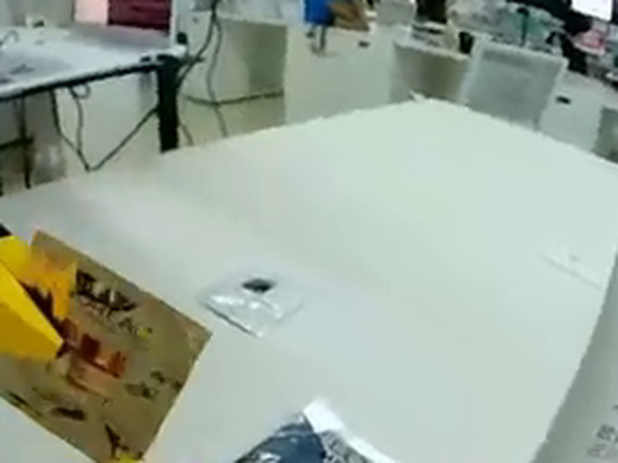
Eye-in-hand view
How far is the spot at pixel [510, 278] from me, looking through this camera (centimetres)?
Close to 42.8 cm.

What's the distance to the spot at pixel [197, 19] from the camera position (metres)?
Close to 3.474 m.

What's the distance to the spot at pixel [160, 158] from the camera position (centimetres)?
Approximately 59.8 cm.

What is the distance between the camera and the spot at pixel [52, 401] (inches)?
5.4 in from the camera.

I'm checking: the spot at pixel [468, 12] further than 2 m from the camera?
yes

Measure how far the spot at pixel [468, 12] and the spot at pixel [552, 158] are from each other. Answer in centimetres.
Around 465.2 cm.

